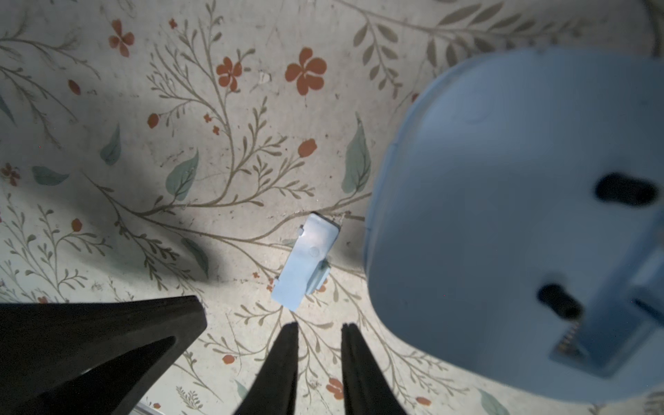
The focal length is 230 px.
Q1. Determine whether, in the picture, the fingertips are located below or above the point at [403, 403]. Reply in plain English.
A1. The fingertips appear above the point at [403, 403] in the picture.

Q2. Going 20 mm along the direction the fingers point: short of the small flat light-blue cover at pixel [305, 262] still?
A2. yes

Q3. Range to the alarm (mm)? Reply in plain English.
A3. The depth is 65 mm.

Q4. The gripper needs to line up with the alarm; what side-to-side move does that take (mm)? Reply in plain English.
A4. Something like 45 mm to the right.

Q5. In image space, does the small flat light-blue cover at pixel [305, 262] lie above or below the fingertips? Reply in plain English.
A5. In the photo, the small flat light-blue cover at pixel [305, 262] is above the fingertips.

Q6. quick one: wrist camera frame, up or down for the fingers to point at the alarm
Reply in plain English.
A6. Up, in the image.

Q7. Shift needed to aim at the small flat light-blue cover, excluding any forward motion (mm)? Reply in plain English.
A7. Translate 10 mm to the left and 3 mm up.

